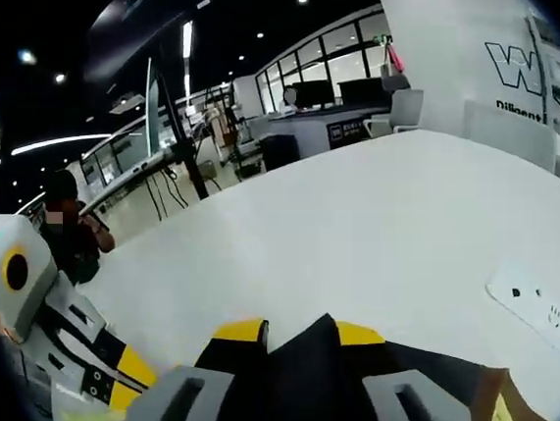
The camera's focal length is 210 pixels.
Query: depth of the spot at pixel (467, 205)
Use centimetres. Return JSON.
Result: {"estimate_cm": 19.4}
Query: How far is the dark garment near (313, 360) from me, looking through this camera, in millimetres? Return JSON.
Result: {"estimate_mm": 100}
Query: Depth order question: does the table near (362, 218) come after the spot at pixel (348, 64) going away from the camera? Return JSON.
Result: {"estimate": false}
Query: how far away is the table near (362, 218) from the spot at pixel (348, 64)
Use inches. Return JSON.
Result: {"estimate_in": 151.2}
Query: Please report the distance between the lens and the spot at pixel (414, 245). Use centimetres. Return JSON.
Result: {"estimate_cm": 17.0}
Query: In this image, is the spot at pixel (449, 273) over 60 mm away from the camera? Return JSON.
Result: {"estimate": true}
